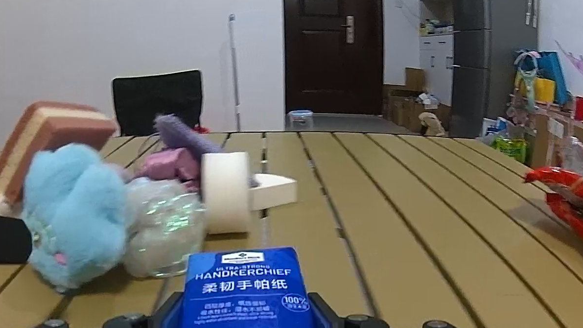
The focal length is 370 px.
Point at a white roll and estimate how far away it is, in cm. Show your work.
Position in the image: (224, 172)
Edge pixels: (224, 153), (225, 232)
Size in the image = sqrt((225 - 224)^2 + (232 - 153)^2) = 79 px
Real size: about 5.7 cm
Depth = focal length * real size / size in the image = 370 * 5.7 / 79 = 26.7 cm
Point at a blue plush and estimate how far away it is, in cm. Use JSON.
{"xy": [72, 194], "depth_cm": 18.9}
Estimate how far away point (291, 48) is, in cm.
372.4
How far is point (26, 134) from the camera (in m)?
0.21
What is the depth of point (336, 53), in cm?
370.8
